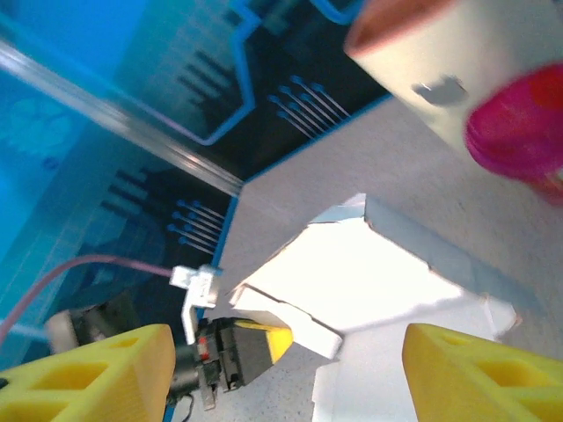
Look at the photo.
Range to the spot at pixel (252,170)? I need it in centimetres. About 95.6 cm
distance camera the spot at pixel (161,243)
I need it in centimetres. About 84.7 cm
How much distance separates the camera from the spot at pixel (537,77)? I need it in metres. About 0.268 m
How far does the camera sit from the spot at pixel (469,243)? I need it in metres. About 0.372 m
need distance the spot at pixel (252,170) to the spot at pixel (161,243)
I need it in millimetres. About 310 mm
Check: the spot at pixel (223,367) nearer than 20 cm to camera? No
